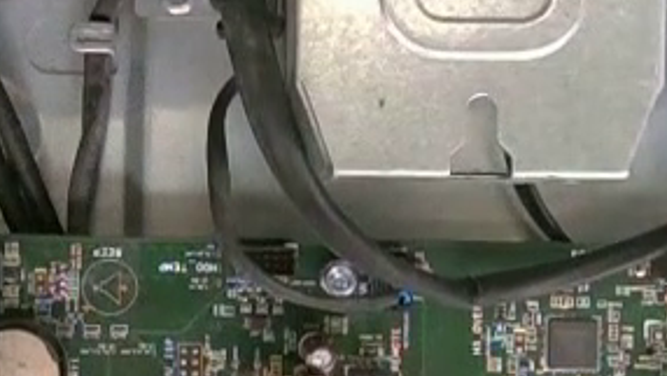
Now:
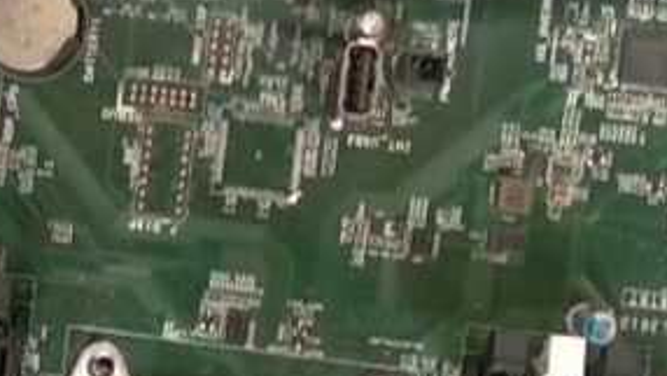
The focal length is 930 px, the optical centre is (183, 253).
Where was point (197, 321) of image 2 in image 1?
out of view
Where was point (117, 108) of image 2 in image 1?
out of view
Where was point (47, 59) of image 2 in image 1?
out of view
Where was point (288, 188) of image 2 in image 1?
out of view
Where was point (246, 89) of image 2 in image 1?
out of view
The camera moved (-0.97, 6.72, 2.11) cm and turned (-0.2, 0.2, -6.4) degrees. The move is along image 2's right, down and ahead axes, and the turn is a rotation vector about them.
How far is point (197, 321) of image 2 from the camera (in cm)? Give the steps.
In image 1: out of view, so can't triangulate
Estimated depth: about 18.7 cm
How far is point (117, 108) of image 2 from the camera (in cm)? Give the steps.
In image 1: out of view, so can't triangulate
Estimated depth: about 18.6 cm
